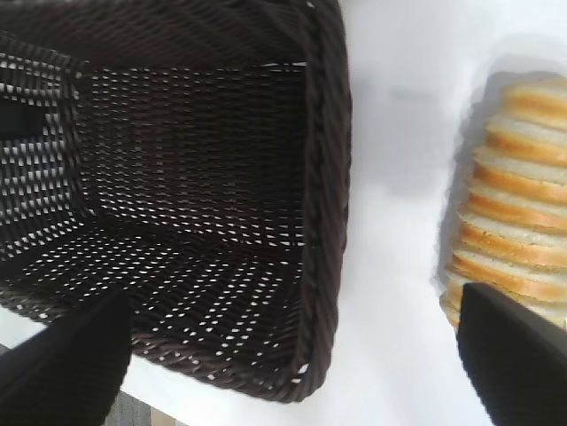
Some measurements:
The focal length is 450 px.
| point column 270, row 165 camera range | 14 in |
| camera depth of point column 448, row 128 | 12 in |
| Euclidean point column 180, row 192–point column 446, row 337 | 10 in |
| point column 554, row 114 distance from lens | 10 in |
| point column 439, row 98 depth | 12 in |
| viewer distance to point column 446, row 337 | 13 in |
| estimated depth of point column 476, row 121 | 12 in |
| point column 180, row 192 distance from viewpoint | 16 in |
